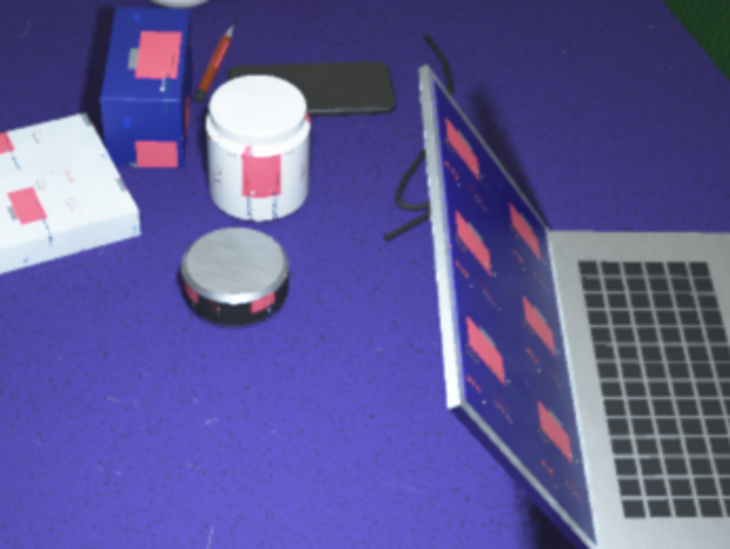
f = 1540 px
> Depth estimate for the phone located at (x=332, y=85), please. Measure in m.
1.45 m
> I need to know which of the jar located at (x=258, y=148) and the spot at (x=228, y=15) is farther from the camera.
the spot at (x=228, y=15)
> camera to the can located at (x=235, y=277) distance pls
Measure in m.
1.22 m
> Tell me how far into the scene the spot at (x=214, y=319) sits, measured from the camera. Measure in m.
1.23 m
> Between the spot at (x=28, y=136) and the spot at (x=553, y=482), which is nearer the lens?
the spot at (x=553, y=482)
> The spot at (x=507, y=311) or the spot at (x=226, y=167): which one is nearer the camera?
the spot at (x=507, y=311)
